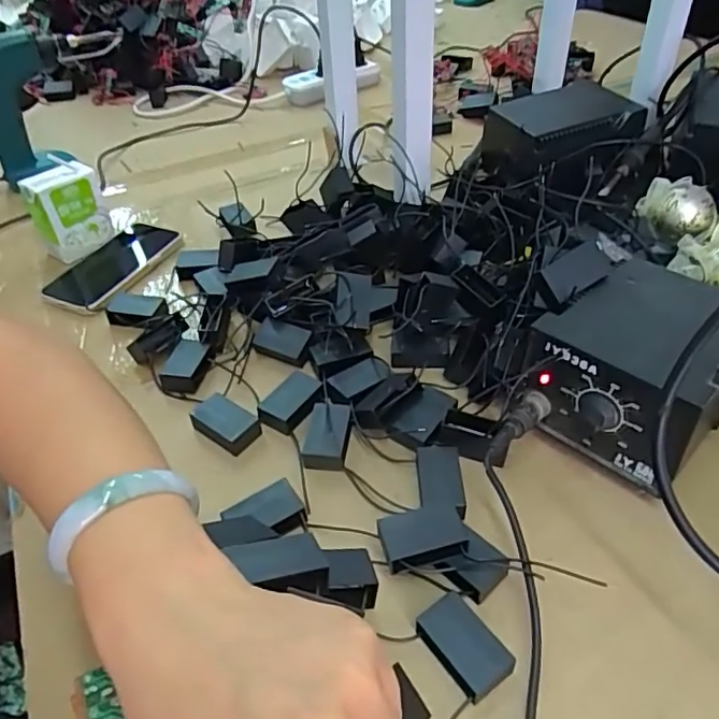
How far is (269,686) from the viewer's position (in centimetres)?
18.6

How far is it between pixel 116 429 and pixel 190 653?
0.404ft

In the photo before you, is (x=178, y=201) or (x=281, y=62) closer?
(x=178, y=201)

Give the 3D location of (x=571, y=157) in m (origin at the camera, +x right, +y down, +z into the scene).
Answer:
(0.224, -0.213, 0.635)

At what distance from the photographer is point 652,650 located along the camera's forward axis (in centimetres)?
33.8

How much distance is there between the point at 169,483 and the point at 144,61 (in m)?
0.945

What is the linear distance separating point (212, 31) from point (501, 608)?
1007 millimetres

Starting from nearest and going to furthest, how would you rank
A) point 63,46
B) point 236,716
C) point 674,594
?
point 236,716 < point 674,594 < point 63,46

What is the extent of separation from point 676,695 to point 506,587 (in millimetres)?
98

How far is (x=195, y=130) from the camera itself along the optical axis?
2.915 feet

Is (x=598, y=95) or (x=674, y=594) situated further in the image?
(x=598, y=95)

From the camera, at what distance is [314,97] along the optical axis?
92.1cm

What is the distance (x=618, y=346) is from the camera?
0.380 m

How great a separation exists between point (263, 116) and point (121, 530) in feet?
2.659

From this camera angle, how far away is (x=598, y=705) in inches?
12.52

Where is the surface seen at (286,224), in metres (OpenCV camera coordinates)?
(-0.079, -0.147, 0.651)

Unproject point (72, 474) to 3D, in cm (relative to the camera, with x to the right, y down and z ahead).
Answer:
(-12.8, 5.1, 27.1)

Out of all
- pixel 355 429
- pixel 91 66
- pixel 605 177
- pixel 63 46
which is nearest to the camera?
pixel 355 429

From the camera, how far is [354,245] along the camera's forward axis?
56.0 cm

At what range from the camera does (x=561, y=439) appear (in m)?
0.427

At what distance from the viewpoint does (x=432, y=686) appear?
32.9 cm

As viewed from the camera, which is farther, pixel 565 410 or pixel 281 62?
pixel 281 62

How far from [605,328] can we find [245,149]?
0.598 m
